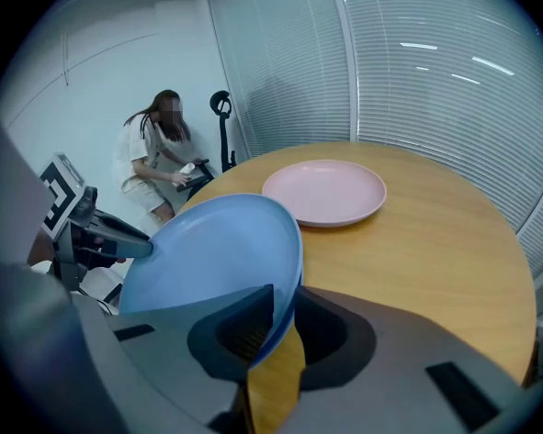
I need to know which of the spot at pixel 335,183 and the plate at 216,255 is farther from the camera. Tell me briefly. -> The spot at pixel 335,183 is the more distant one.
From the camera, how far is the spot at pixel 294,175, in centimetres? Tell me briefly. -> The camera is 36.3 cm from the spot at pixel 294,175.
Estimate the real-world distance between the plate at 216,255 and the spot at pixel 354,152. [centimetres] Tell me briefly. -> Roughly 58.9 cm.
